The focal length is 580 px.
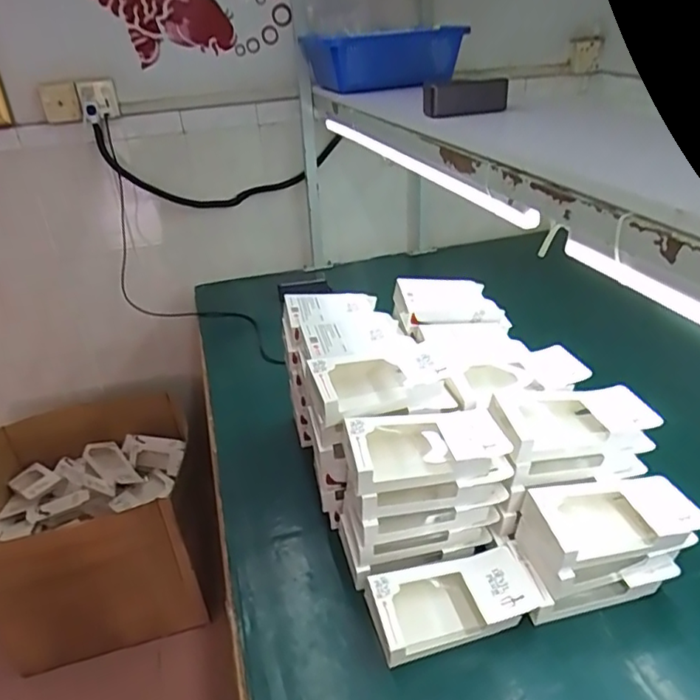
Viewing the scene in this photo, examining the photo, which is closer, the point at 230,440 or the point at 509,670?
the point at 509,670

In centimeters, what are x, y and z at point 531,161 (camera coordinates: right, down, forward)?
(61.7, -64.2, 197.6)

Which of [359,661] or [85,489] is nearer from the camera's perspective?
[359,661]

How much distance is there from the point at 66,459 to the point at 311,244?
37.58 inches

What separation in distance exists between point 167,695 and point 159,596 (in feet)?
0.751

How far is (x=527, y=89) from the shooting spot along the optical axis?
1.749 m

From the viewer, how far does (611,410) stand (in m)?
0.761

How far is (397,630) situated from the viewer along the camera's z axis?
0.665 metres

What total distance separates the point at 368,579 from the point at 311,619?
0.085m

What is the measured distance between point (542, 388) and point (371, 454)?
255 millimetres

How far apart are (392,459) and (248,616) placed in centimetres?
27.1

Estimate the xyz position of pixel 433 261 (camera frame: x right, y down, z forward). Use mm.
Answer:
(237, -252, 1658)

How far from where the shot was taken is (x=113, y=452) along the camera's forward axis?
1755mm

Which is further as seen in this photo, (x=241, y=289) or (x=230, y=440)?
(x=241, y=289)

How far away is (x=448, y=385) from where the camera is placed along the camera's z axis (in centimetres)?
76.8

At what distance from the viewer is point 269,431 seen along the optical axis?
1.108m

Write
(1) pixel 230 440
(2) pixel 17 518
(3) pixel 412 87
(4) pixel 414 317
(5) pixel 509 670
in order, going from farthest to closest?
(2) pixel 17 518 > (3) pixel 412 87 > (1) pixel 230 440 > (4) pixel 414 317 > (5) pixel 509 670

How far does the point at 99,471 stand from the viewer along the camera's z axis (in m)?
1.685

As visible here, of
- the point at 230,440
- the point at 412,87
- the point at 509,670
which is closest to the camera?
the point at 509,670

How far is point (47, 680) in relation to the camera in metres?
1.455

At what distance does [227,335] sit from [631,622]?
1025 millimetres

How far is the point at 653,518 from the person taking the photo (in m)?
0.701

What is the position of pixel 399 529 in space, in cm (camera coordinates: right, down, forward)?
(6.2, 22.4, 72.3)
